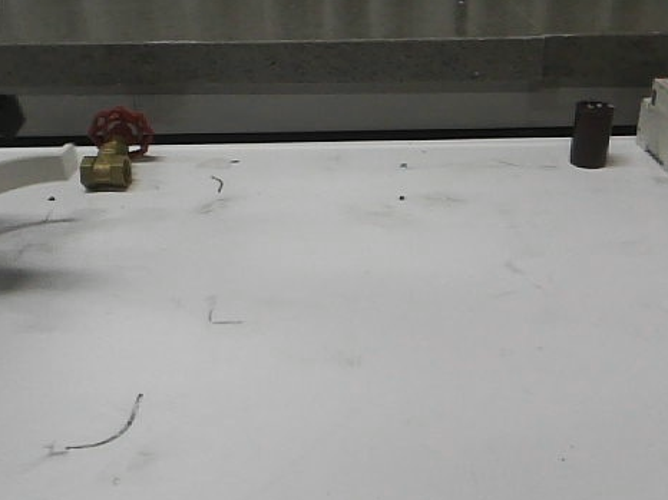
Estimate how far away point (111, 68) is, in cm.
62.3
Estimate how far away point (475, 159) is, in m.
0.621
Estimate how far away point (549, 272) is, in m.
0.447
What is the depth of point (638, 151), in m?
0.624
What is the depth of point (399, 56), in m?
0.620
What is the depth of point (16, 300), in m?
0.427
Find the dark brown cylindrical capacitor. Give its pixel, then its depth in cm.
(591, 122), 57.3 cm
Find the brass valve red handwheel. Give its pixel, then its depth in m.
(121, 133), 0.599 m
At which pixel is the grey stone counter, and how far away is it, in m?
(369, 42), 0.623 m
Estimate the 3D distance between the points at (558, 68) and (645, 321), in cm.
29.3
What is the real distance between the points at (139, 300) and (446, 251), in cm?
19.9
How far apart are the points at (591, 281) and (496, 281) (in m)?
0.059
